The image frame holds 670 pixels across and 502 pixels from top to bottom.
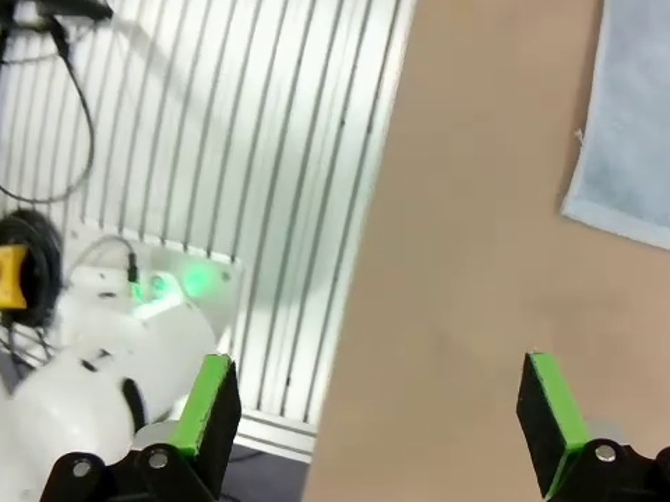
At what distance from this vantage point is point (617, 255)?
36.8cm

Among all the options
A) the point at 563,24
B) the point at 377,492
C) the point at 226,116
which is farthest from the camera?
the point at 226,116

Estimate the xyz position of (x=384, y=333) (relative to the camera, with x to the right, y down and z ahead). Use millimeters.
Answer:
(40, 69, 411)

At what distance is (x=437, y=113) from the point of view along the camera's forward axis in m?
0.370

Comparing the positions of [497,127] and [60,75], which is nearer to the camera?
[497,127]

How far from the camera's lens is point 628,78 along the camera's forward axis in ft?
1.111

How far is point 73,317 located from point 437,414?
39.2 centimetres

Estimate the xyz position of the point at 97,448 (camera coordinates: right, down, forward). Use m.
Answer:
(-0.198, 0.164, 0.366)

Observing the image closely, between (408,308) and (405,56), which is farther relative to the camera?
(408,308)

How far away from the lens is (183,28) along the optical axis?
0.524m

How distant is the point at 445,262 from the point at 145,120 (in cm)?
38.4

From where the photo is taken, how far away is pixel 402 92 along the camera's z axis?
0.372 meters

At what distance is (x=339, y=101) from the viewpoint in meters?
0.513

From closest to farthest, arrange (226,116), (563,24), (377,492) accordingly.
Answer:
1. (563,24)
2. (377,492)
3. (226,116)

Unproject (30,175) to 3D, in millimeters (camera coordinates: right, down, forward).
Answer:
(-415, -98, 594)

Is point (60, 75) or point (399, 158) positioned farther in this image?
point (60, 75)

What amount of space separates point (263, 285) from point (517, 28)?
0.375 m

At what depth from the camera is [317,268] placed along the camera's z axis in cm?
55.1

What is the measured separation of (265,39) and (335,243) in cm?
23.5

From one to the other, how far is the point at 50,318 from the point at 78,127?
258mm

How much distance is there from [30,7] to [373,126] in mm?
479

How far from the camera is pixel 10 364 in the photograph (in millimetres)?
655

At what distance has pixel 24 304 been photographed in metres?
0.579
